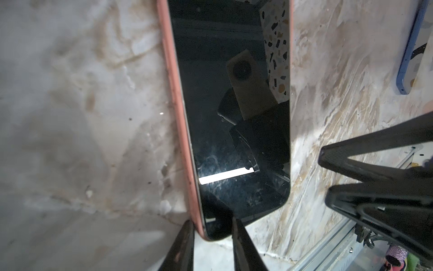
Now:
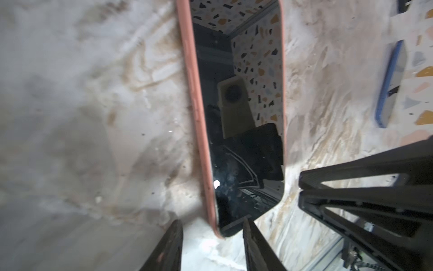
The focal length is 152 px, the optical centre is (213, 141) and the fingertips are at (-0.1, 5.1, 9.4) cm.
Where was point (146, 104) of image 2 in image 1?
[129, 83]
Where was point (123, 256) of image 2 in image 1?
[126, 248]
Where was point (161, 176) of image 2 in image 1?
[157, 163]
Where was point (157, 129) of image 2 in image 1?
[145, 111]
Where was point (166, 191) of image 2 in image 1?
[165, 179]
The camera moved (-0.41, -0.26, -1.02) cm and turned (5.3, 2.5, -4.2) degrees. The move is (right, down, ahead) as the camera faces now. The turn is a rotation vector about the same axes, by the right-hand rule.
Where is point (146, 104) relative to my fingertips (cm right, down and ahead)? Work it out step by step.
In image 1: (129, 83)
Lens distortion: small
With the camera's turn undone = (129, 83) rotated by (-5.3, -2.5, 4.2) degrees = (127, 91)
Shift in x = 127 − 146 = -19 px
Pixels from centre = 127 − 213 = -86 px
Depth = (focal length × move right − pixels from centre × move ahead) ÷ shift = (152 × (-0.41) − (-86) × (-1.02)) ÷ (-19) = (-62.32 − 87.72) ÷ (-19) = -150.04 ÷ (-19) = 7.9 cm
Right of the camera = (x − centre x) × depth ÷ focal length = (146 − 213) × 7.9 ÷ 152 = -3.5 cm
Down from the camera = (y − centre y) × depth ÷ focal length = (104 − 141) × 7.9 ÷ 152 = -1.9 cm
From the fingertips = (right, down, depth) − fingertips = (-3.5, -1.9, 7.9) − (-0.1, 5.1, 9.4) = (-3.4, -7.0, -1.5) cm
Between the fingers? no
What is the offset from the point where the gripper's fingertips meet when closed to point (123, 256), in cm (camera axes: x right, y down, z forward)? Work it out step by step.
In image 1: (126, 248)
Lens distortion: small
With the camera's turn undone = (126, 248) rotated by (-5.3, -2.5, 4.2) degrees = (101, 266)
Shift in x = 101 − 123 = -22 px
Pixels from centre = 101 − 213 = -112 px
Depth = (focal length × move right − pixels from centre × move ahead) ÷ shift = (152 × (-0.41) − (-112) × (-1.02)) ÷ (-22) = (-62.32 − 114.24) ÷ (-22) = -176.56 ÷ (-22) = 8.0 cm
Right of the camera ≈ -4.7 cm
Down from the camera ≈ 5.6 cm
From the fingertips = (right, down, depth) − fingertips = (-4.7, 5.6, 8.0) − (-0.1, 5.1, 9.4) = (-4.6, 0.5, -1.4) cm
Between the fingers? maybe
